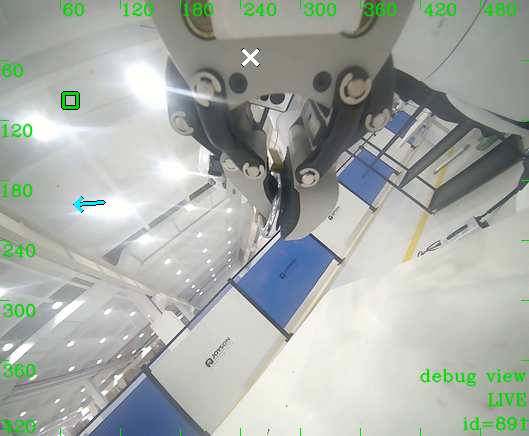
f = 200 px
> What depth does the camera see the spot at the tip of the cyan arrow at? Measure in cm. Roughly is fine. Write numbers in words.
four hundred seventy-one centimetres
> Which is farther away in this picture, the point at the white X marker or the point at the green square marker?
the point at the green square marker
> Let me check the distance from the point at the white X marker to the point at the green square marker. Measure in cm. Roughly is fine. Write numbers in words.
six hundred fifty-four centimetres
